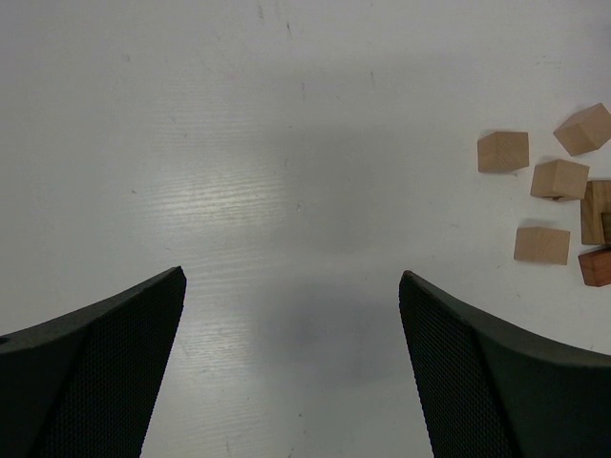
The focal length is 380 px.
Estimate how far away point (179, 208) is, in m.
0.32
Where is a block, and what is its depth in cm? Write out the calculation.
Pixel: (584, 133)
Edges: (574, 113), (600, 147)
Size in pixels = √((600 − 574)² + (147 − 113)²) = 43 px
Physical size ≈ 4.0 cm
Distance from the camera = focal length × physical size / size in pixels = 380 × 4.0 / 43 = 35.3 cm
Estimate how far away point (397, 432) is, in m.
0.33
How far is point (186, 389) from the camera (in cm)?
31.7
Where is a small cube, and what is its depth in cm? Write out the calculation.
Pixel: (501, 150)
Edges: (503, 132), (503, 171)
Size in pixels = 171 − 132 = 39 px
Physical size ≈ 3.3 cm
Distance from the camera = focal length × physical size / size in pixels = 380 × 3.3 / 39 = 32.2 cm
